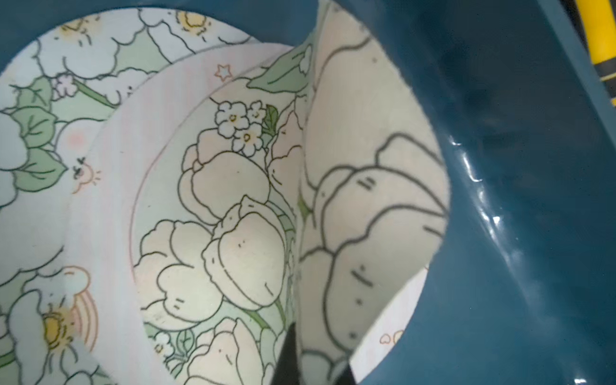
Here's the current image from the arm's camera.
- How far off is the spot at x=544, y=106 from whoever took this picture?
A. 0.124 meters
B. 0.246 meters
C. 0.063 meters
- A
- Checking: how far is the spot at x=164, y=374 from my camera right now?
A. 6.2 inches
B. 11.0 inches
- A
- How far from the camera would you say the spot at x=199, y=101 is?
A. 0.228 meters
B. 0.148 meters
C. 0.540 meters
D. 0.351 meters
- B
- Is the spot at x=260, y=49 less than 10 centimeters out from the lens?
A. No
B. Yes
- A
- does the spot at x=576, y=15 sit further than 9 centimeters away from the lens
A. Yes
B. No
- A
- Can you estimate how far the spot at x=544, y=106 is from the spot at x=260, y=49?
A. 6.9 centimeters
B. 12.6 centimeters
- B
